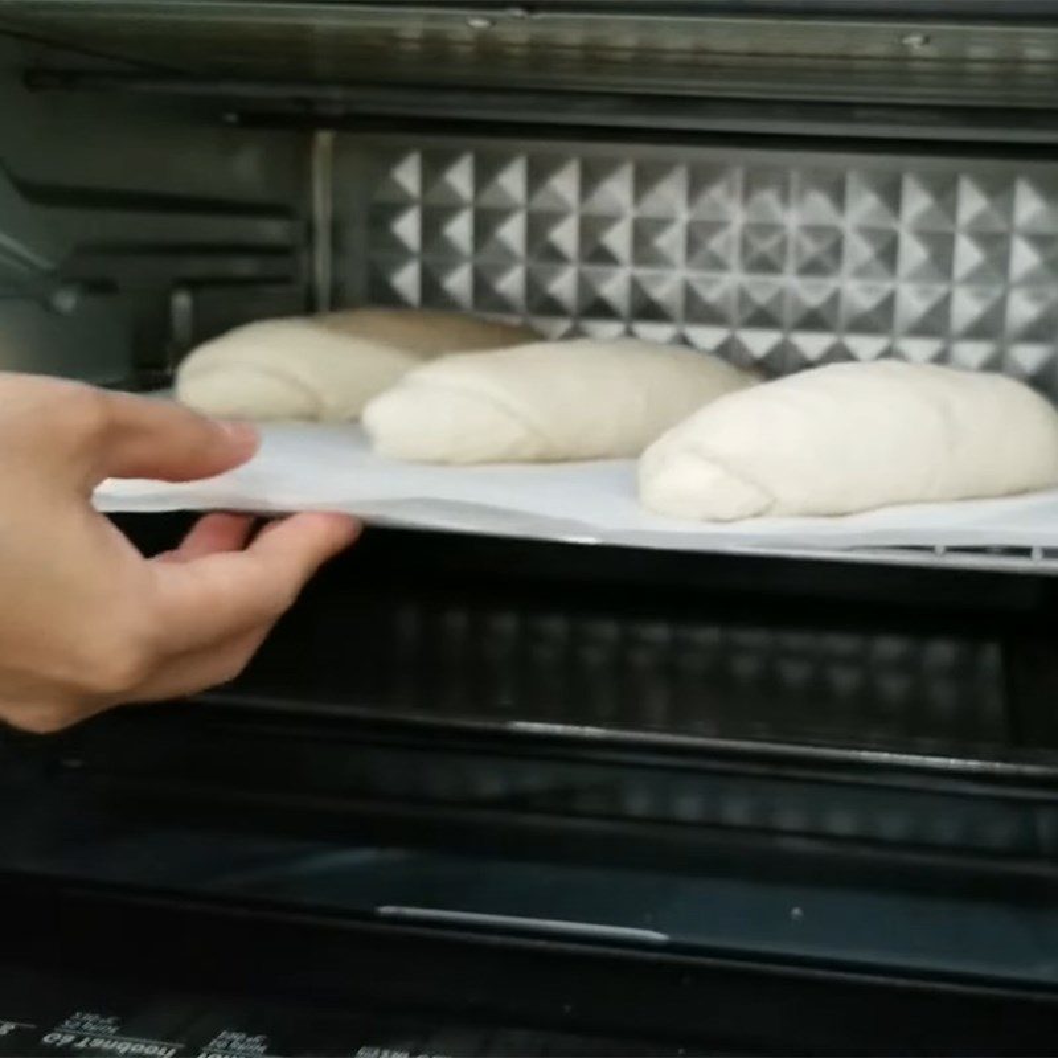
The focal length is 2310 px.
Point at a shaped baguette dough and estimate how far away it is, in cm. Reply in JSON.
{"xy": [546, 402], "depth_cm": 91.1}
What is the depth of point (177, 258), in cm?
106.4
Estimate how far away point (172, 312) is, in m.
1.07
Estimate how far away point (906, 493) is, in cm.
81.3
